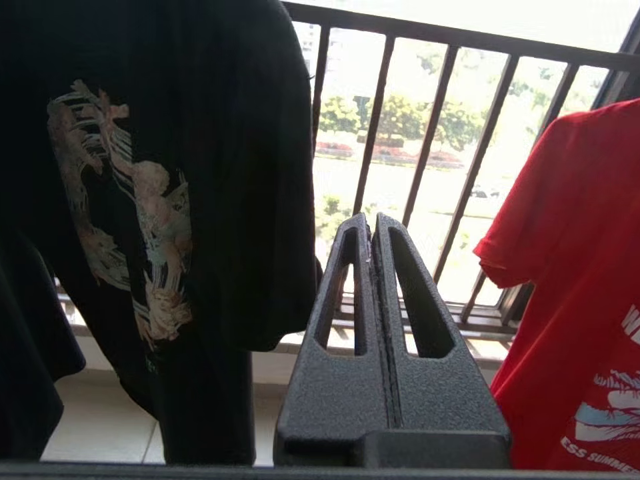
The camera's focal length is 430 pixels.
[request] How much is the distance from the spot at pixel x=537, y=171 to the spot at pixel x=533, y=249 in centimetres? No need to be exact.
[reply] 9
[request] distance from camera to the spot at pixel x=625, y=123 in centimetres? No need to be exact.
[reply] 41
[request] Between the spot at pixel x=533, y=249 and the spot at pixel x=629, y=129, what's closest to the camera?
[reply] spot at pixel x=629, y=129
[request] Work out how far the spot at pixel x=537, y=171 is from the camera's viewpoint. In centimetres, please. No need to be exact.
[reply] 46
